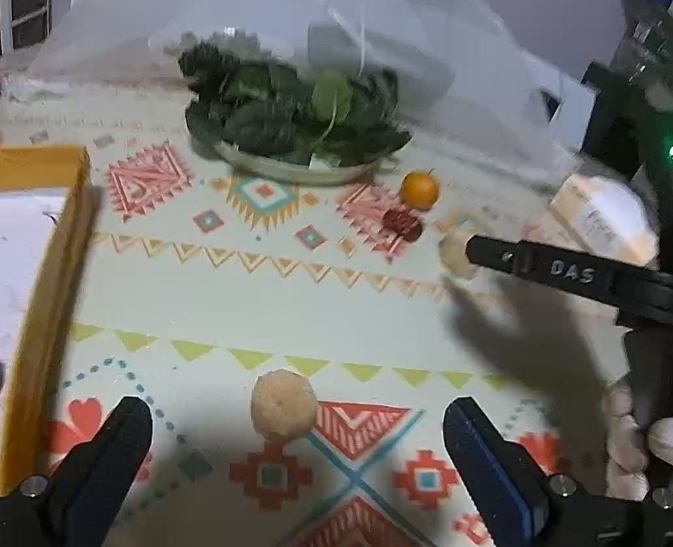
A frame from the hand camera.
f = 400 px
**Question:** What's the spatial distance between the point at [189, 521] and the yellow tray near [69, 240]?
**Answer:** 16.0 cm

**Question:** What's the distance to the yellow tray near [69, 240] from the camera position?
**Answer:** 18.5 cm

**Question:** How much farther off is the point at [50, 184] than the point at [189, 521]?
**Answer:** 8.5 cm

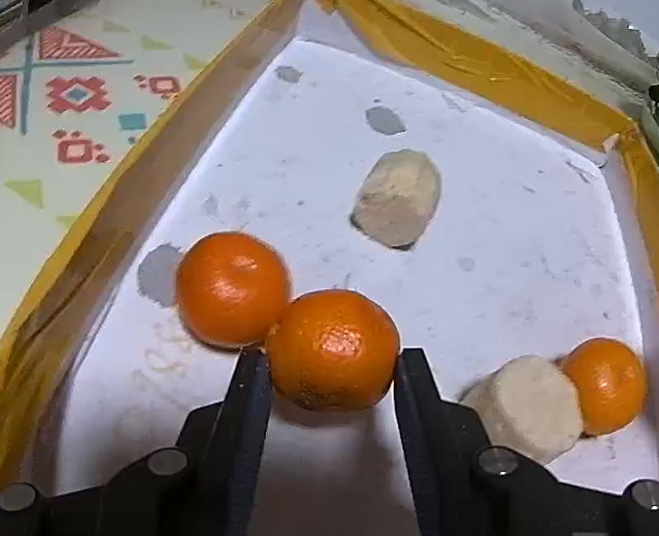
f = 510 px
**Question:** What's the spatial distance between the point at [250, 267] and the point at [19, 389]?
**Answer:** 7.1 cm

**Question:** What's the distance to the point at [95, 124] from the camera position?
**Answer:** 20.4 cm

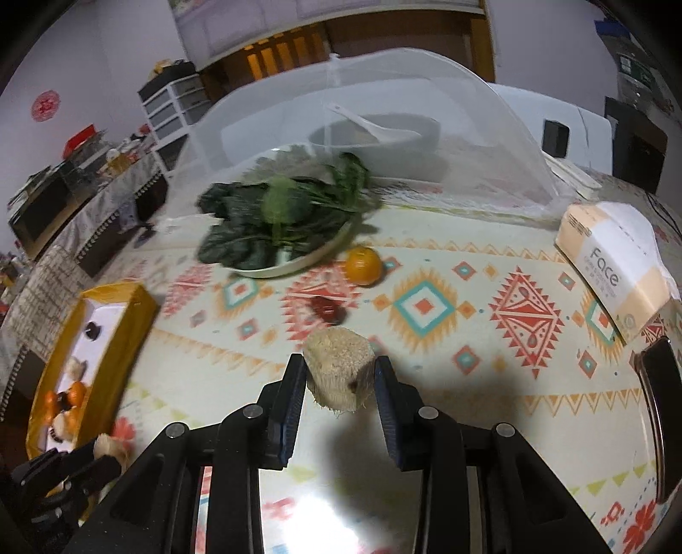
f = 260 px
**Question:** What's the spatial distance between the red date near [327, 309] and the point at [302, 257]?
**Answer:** 6.6 cm

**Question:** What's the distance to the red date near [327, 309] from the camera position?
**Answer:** 20.6 cm

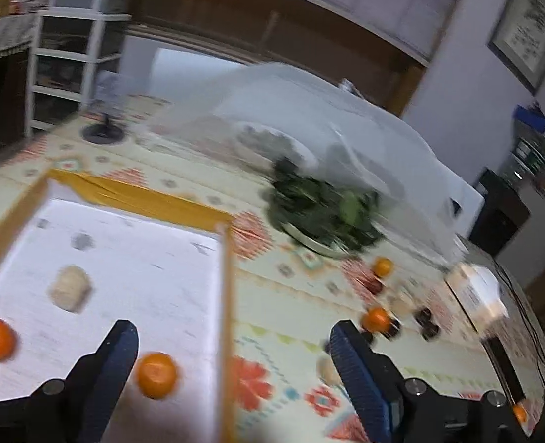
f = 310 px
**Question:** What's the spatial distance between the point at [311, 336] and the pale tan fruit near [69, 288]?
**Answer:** 24.8 cm

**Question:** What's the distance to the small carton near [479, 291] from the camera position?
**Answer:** 48.9 cm

